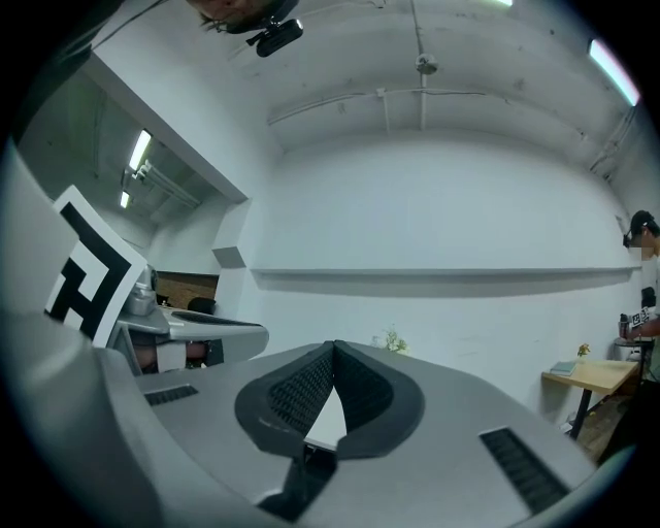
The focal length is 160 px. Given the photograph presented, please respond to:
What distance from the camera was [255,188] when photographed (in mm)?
1379

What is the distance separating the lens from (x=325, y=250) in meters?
1.089

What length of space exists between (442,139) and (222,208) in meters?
2.712

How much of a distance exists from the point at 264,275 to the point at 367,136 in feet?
5.759

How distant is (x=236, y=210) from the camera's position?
1.327 m

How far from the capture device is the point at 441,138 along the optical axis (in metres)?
1.064

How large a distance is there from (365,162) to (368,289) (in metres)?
1.095

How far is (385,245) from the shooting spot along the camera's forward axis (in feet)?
3.181

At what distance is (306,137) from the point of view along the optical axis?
151.7cm

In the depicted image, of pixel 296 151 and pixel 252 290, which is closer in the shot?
pixel 252 290

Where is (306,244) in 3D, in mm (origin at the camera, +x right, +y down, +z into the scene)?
(-183, -135, 1152)

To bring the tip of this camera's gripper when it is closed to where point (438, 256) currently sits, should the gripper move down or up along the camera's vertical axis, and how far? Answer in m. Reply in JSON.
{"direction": "up", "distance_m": 0.094}

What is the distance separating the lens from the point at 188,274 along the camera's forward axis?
5.698ft

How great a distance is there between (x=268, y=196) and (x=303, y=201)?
485mm

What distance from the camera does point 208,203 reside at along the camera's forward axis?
6.874ft

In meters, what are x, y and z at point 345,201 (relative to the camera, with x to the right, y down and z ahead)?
(0.115, -0.478, 1.162)

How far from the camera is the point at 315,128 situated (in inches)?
55.34

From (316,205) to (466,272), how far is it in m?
1.205

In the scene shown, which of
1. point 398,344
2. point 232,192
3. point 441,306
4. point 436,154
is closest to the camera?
point 398,344

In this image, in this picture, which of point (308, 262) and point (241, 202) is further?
point (241, 202)

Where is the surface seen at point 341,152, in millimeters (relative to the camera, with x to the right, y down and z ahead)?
(107, -1117, 1374)

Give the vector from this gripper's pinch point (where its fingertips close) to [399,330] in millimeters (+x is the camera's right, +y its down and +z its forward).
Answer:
(450, 386, 811)

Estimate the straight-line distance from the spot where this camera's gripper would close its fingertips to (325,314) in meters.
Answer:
1.058

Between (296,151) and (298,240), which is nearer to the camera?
(298,240)

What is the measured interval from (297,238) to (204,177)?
1051 mm

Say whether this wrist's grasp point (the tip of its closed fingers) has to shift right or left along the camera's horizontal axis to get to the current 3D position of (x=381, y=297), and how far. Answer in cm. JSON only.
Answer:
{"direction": "right", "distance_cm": 34.7}

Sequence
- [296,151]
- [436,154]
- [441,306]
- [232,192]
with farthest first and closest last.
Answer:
[296,151], [232,192], [436,154], [441,306]
